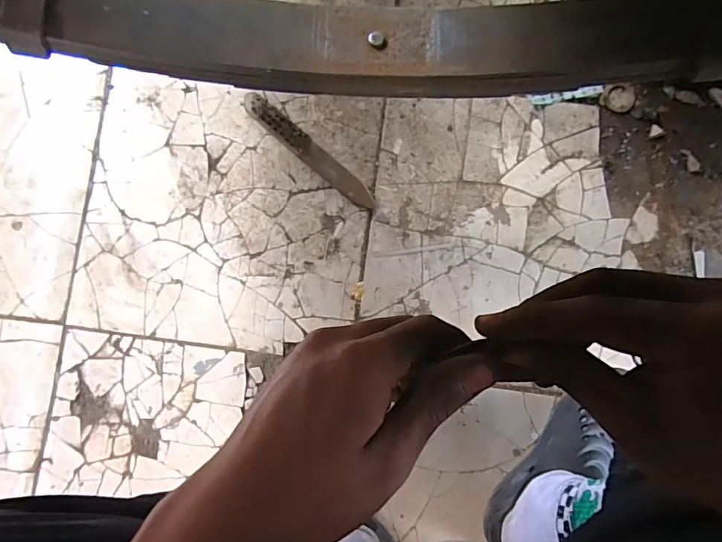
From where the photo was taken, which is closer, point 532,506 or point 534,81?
point 534,81

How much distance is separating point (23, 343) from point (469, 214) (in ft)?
2.08

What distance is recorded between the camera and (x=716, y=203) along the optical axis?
0.63 m

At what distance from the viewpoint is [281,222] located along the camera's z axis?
0.64 m

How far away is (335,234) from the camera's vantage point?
2.078 ft

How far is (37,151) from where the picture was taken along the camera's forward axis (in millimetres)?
639

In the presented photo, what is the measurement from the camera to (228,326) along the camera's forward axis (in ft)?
2.05

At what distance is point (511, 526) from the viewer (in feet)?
1.70

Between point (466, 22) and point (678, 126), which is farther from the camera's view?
point (678, 126)

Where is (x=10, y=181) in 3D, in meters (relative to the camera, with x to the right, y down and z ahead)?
(-0.486, -0.125, 0.635)

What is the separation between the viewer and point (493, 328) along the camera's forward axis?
209 millimetres

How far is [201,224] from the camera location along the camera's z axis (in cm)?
64.0

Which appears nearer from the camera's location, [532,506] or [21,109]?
[532,506]

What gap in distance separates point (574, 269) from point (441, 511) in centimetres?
36.0

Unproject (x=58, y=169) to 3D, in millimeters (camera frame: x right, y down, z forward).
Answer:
(-422, -141, 638)

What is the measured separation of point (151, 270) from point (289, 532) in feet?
1.74

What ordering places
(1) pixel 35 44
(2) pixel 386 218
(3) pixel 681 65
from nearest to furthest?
1. (1) pixel 35 44
2. (3) pixel 681 65
3. (2) pixel 386 218

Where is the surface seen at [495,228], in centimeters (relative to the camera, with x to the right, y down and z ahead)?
(18.2, -5.8, 62.6)

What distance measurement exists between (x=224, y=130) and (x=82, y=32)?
29.8cm

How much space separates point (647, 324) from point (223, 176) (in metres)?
0.57

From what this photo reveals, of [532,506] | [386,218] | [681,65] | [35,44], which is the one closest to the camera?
[35,44]

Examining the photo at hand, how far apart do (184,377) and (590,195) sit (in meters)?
0.60

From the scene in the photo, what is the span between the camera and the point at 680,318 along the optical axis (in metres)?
0.18
